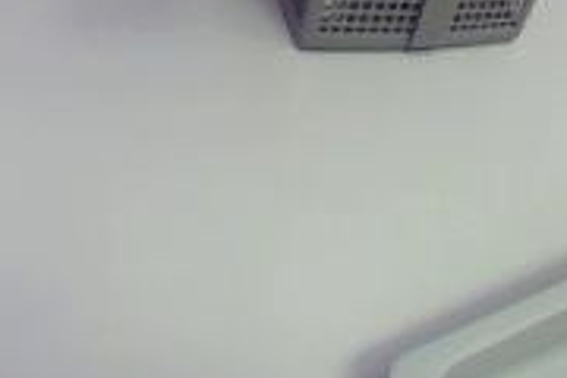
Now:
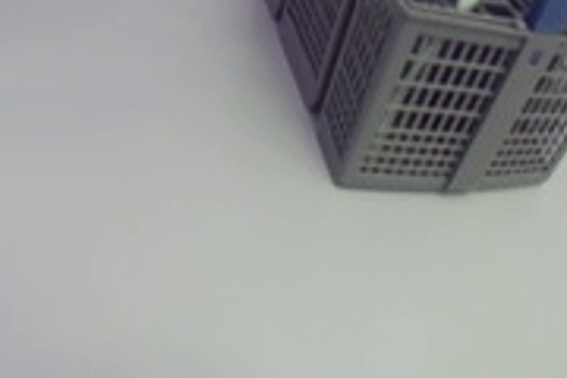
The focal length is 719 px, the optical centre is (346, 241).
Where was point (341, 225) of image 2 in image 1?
[304, 96]
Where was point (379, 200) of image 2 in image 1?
[344, 60]
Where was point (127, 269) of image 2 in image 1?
[85, 157]
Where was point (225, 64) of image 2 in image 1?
out of view
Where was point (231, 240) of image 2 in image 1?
[190, 120]
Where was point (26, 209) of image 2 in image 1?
out of view
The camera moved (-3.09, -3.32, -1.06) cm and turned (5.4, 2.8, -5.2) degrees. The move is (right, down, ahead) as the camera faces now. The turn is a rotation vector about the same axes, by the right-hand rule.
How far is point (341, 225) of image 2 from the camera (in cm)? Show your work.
Match in image 1: (304, 96)
Lens distortion: small
Without the rotation = (304, 96) rotated by (-5.4, -2.8, 5.2) degrees = (280, 160)
Disparity in y = 160 - 225 = -65 px
Pixels from centre = 160 - 241 = -81 px
Depth = (focal length × move down - pixels from centre × move ahead) / disparity = (719 × (-3.32) - (-81) × (-1.06)) / (-65) = (-2387.08 - 85.86) / (-65) = -2472.94 / (-65) = 38.0 cm
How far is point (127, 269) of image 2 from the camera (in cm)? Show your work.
Match in image 1: (85, 157)
Lens distortion: too large to triangulate
Depth ≈ 31.8 cm
